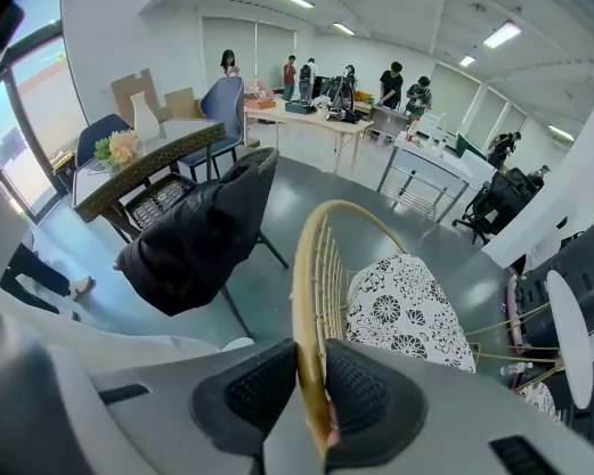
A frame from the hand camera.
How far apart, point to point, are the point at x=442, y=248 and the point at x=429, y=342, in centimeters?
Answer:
Looks like 114.4 centimeters.
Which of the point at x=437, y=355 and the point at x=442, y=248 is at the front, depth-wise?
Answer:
The point at x=437, y=355 is nearer the lens.
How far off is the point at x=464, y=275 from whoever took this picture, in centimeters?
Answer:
92.1 centimeters.
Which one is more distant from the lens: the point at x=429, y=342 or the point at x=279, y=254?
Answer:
Probably the point at x=279, y=254.
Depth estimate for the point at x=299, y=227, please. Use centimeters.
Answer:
119.6 centimeters.
